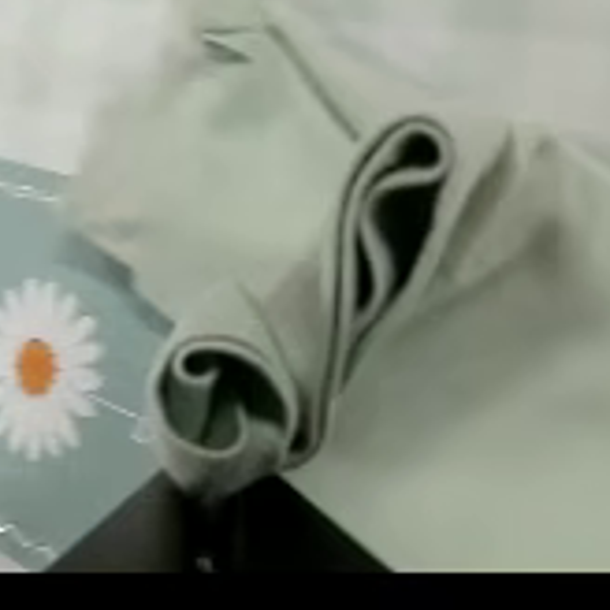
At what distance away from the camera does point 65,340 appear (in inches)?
21.91

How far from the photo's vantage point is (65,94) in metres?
0.565

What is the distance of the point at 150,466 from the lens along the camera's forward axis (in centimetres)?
51.4

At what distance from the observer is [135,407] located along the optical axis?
0.523m

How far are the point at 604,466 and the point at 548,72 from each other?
182 mm

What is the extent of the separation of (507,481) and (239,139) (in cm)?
22.8

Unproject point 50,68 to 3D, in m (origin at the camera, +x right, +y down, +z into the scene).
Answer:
(-0.175, -0.163, 0.572)

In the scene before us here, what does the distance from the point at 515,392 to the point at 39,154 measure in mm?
357

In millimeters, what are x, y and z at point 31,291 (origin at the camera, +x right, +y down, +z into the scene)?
(-189, -9, 576)

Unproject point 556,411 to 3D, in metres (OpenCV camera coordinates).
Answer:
(0.112, 0.048, 0.401)

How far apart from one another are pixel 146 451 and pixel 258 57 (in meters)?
0.243

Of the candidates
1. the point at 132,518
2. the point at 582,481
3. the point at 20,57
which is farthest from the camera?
the point at 20,57

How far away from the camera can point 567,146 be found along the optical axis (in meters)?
0.401

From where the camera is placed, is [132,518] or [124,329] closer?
[132,518]

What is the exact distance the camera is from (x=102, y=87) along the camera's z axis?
1.799 feet

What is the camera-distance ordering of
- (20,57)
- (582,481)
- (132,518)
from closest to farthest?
(132,518), (582,481), (20,57)

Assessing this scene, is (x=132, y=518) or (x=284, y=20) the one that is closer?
(x=132, y=518)

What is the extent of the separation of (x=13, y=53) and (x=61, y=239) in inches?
5.72

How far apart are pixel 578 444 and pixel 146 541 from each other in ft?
0.967

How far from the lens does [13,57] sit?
0.590m

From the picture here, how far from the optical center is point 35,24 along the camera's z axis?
580 millimetres

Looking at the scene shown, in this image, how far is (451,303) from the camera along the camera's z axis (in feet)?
1.376
